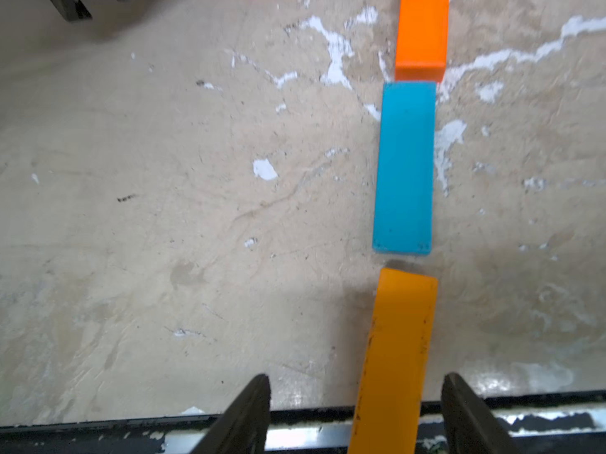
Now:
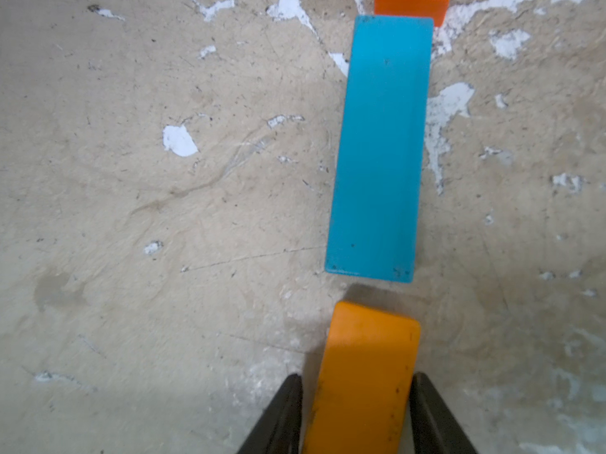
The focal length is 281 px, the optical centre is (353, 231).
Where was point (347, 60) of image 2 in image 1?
[377, 109]
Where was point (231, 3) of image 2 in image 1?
[294, 74]
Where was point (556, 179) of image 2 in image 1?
[527, 182]
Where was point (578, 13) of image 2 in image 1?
[536, 68]
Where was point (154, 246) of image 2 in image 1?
[251, 241]
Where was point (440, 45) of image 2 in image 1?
[441, 95]
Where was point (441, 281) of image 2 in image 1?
[450, 255]
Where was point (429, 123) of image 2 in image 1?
[436, 149]
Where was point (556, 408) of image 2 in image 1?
[536, 337]
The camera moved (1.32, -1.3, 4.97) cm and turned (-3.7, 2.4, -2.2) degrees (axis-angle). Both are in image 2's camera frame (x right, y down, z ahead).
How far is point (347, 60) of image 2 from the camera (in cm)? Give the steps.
Same point in image 1: (377, 109)
Lens distortion: small, but non-square pixels can throw off triangulation
Depth by eye ≈ 11.8 cm
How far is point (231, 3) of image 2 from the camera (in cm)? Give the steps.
Same point in image 1: (294, 74)
Lens distortion: small, but non-square pixels can throw off triangulation
Depth by eye ≈ 12.6 cm
